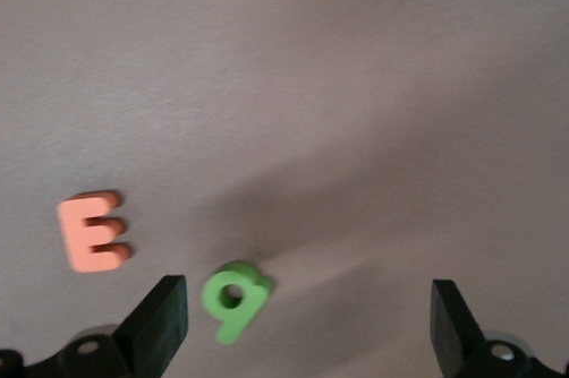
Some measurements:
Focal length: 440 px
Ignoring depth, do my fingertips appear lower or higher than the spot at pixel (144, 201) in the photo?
lower
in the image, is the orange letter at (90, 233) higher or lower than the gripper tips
higher
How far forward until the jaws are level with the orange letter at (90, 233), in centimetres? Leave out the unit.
1.4
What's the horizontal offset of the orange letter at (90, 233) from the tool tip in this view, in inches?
3.5 left
